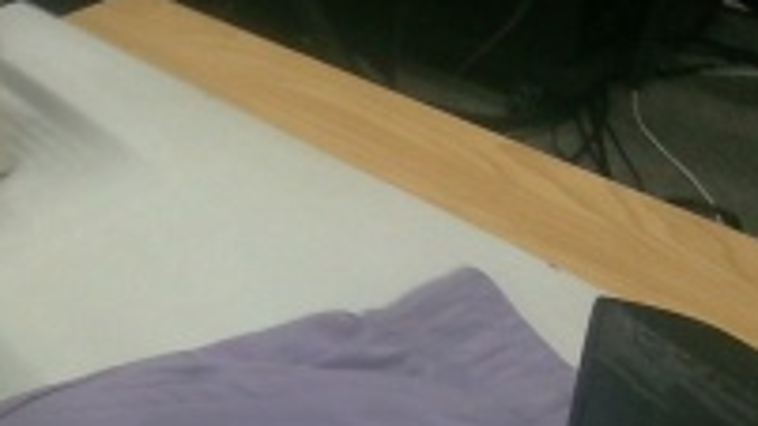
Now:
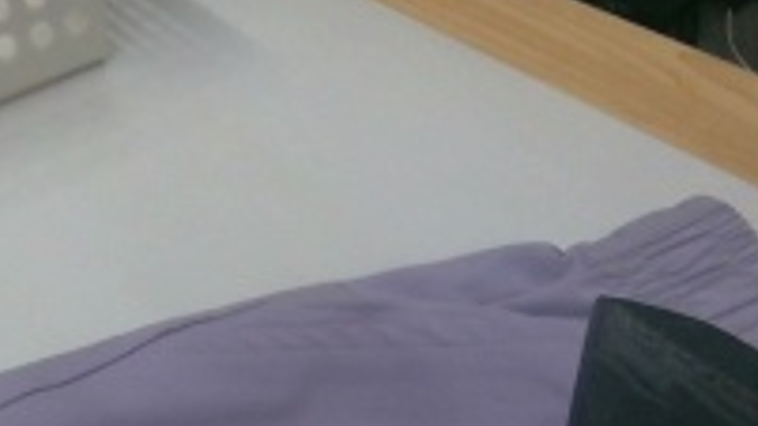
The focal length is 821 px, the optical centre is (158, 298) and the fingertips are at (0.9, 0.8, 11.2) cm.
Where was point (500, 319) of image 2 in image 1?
[299, 373]
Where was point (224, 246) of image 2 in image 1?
[90, 326]
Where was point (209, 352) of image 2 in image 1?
[67, 412]
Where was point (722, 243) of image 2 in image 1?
[479, 303]
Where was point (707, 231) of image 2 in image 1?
[468, 295]
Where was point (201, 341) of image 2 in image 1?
[61, 403]
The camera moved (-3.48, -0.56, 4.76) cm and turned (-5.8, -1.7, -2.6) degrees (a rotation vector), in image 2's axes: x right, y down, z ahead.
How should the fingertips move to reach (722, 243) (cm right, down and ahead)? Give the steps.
In image 1: (479, 303)
Lens distortion: small
With the camera's turn undone = (479, 303) rotated by (5.8, 1.7, 2.6) degrees = (510, 235)
Shift in x = 510 - 722 = -212 px
Pixels from centre = 510 - 158 = 352 px
Depth = (focal length * move right - pixels from centre * move ahead) / shift = (821 * (-3.48) - 352 * 4.76) / (-212) = (-2857.08 - 1675.52) / (-212) = -4532.6 / (-212) = 21.4 cm
Right of the camera = (x - centre x) * depth / focal length = (722 - 158) * 21.4 / 821 = 14.7 cm
Down from the camera = (y - centre y) * depth / focal length = (243 - 298) * 21.4 / 821 = -1.4 cm
From the fingertips = (right, down, depth) - fingertips = (14.7, -1.4, 21.4) - (0.9, 0.8, 11.2) = (13.8, -2.2, 10.2) cm
Is that point where the fingertips would close? no
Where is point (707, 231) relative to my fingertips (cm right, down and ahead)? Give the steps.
In image 1: (468, 295)
Lens distortion: small
With the camera's turn undone = (468, 295) rotated by (5.8, 1.7, 2.6) degrees = (499, 226)
Shift in x = 499 - 707 = -208 px
Pixels from centre = 499 - 158 = 341 px
Depth = (focal length * move right - pixels from centre * move ahead) / shift = (821 * (-3.48) - 341 * 4.76) / (-208) = (-2857.08 - 1623.16) / (-208) = -4480.24 / (-208) = 21.5 cm
Right of the camera = (x - centre x) * depth / focal length = (707 - 158) * 21.5 / 821 = 14.4 cm
Down from the camera = (y - centre y) * depth / focal length = (231 - 298) * 21.5 / 821 = -1.8 cm
From the fingertips = (right, down, depth) - fingertips = (14.4, -1.8, 21.5) - (0.9, 0.8, 11.2) = (13.5, -2.6, 10.3) cm
Is that point where the fingertips would close? no
